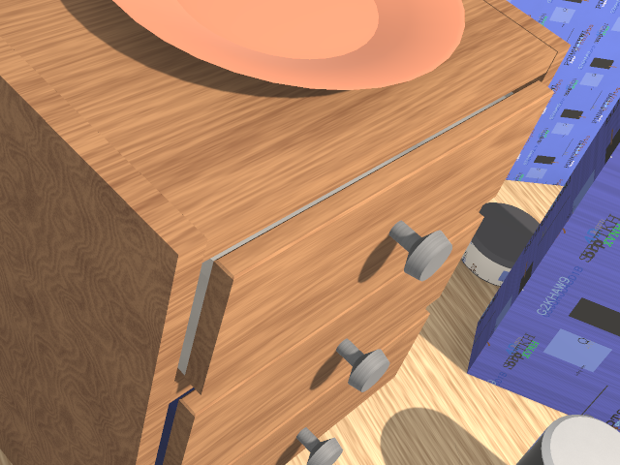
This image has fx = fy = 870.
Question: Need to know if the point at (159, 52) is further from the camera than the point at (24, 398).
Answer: No

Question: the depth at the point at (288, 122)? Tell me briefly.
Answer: About 387 mm.

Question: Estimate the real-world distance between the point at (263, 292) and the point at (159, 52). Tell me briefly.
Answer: Somewhere around 121 mm.

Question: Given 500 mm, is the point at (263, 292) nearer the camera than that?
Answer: Yes

